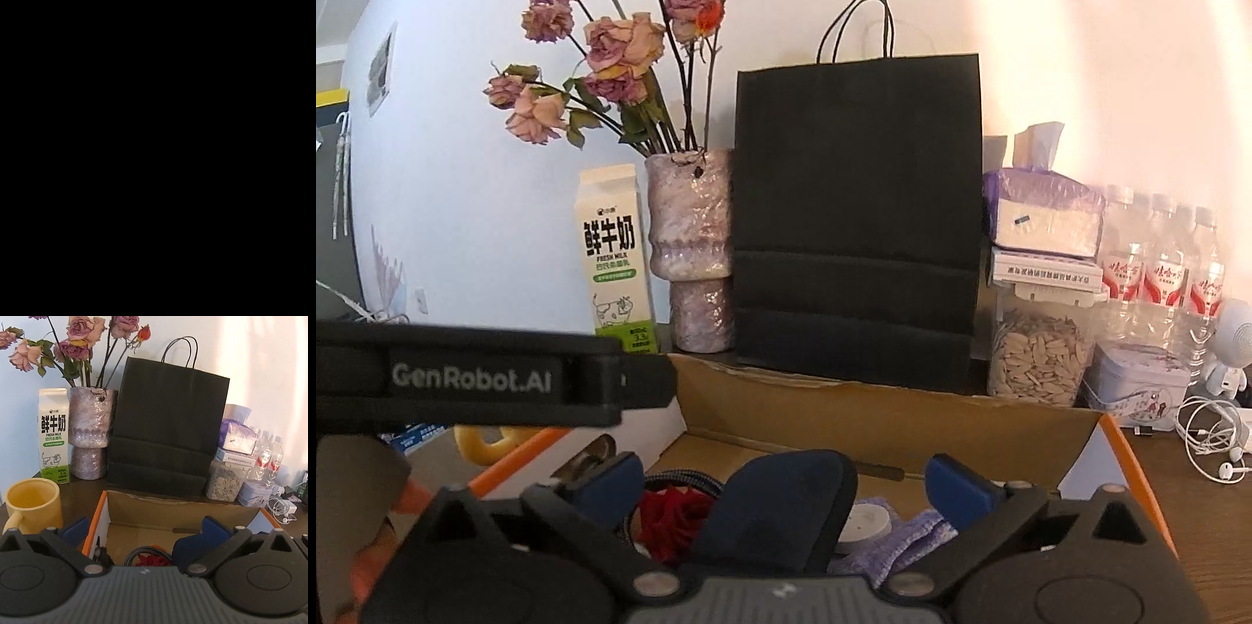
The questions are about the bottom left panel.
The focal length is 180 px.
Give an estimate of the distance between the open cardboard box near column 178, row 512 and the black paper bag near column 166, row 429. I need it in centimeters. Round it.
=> 20 centimeters
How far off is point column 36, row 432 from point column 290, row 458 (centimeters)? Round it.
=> 98 centimeters
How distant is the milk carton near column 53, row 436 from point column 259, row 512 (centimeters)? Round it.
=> 49 centimeters
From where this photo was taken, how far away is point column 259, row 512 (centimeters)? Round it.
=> 33 centimeters
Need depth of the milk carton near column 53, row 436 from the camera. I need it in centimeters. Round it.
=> 35 centimeters
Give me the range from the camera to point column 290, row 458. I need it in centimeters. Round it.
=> 58 centimeters
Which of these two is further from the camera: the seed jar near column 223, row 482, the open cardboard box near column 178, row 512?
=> The seed jar
